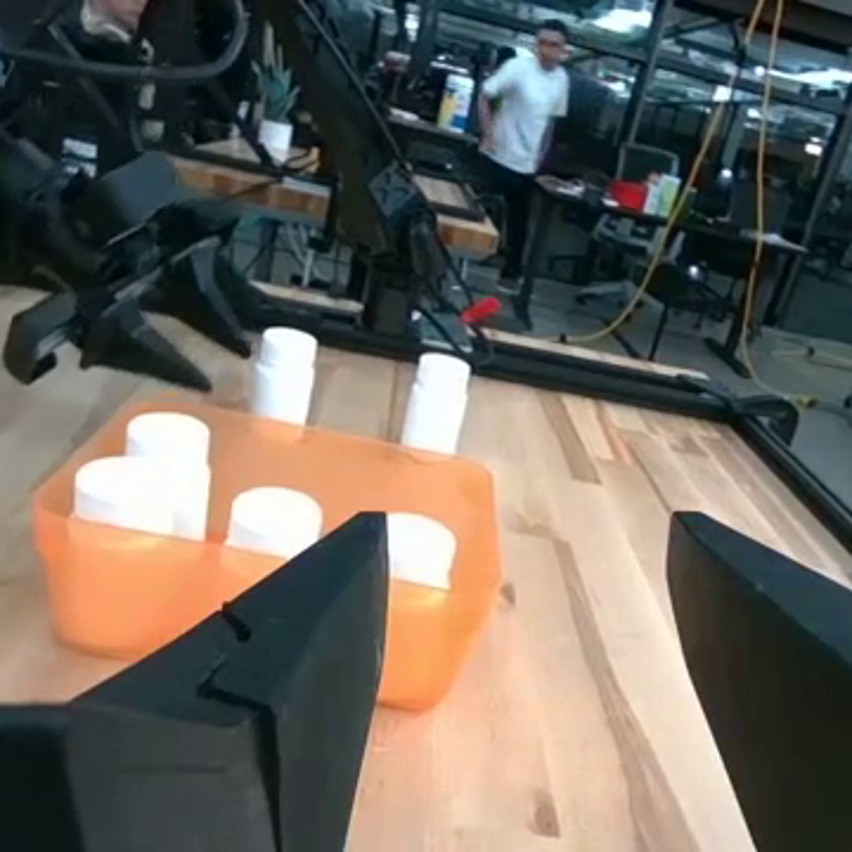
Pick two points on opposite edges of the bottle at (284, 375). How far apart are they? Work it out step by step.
Physical span ≈ 4.1 cm
Opposite edges: (254, 370), (314, 380)
Span in pixels = √((314 − 254)² + (380 − 370)²) = 61 px
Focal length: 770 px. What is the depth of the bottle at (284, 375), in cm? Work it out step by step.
Distance = focal length × physical span / span in pixels = 770 × 4.1 / 61 = 51.8 cm
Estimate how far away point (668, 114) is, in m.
3.77
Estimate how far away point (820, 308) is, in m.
4.17
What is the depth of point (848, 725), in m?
0.07
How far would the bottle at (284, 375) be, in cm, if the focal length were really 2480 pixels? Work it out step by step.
Distance = focal length × physical span / span in pixels = 2480 × 4.1 / 61 = 166.7 cm
